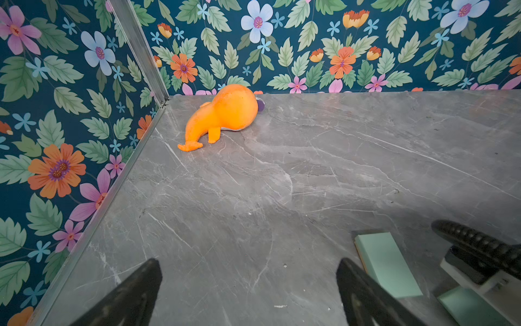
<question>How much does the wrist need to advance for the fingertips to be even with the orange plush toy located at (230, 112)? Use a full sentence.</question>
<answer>In the pointing direction, the distance still to close between the jaws and the orange plush toy located at (230, 112) is 38.3 centimeters.</answer>
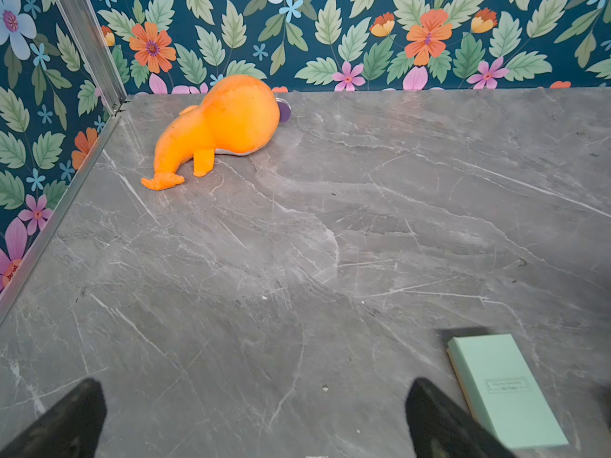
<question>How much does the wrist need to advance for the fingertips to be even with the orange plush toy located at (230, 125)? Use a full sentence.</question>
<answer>In the pointing direction, the distance still to close between the jaws and the orange plush toy located at (230, 125) is 38.3 centimeters.</answer>
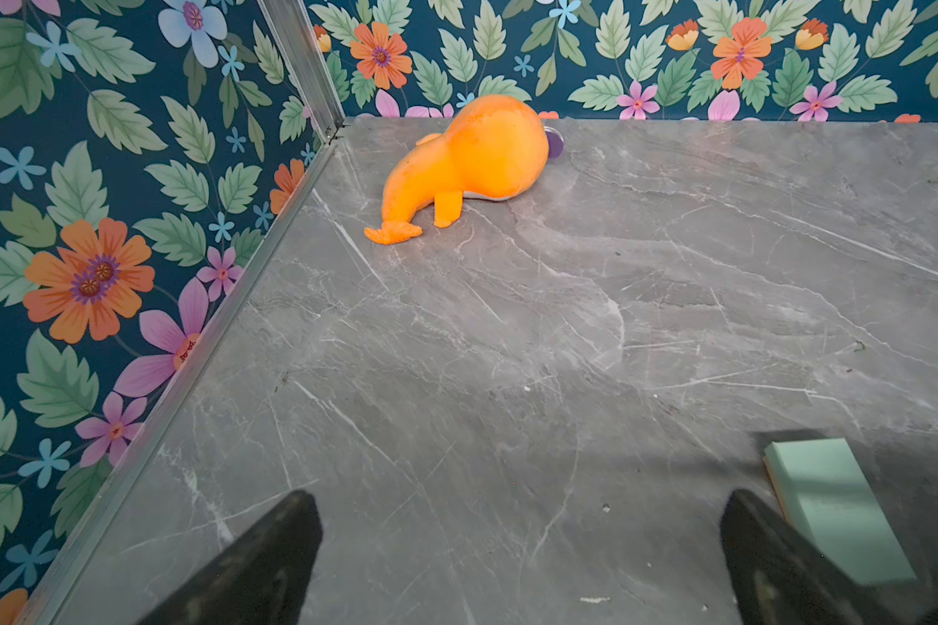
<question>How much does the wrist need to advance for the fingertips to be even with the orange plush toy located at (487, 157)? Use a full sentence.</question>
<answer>In the pointing direction, the distance still to close between the jaws and the orange plush toy located at (487, 157) is 38.6 centimeters.</answer>
